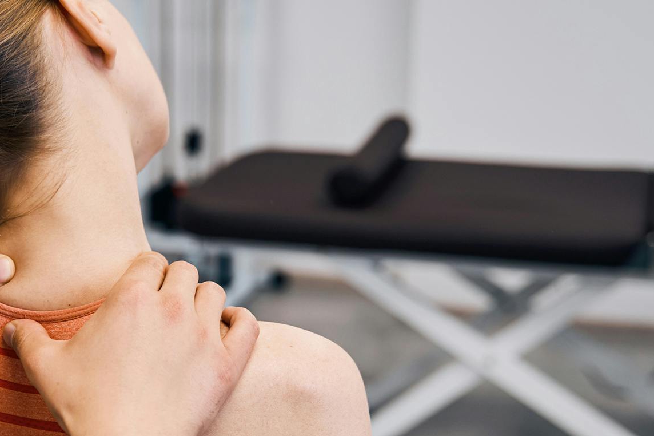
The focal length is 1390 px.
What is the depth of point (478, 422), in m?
3.813
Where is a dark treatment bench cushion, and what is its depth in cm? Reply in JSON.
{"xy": [429, 208], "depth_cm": 311.6}
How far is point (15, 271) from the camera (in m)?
1.593
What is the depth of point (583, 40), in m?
4.308
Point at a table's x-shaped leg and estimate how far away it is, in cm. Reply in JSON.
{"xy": [514, 379], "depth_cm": 317.5}
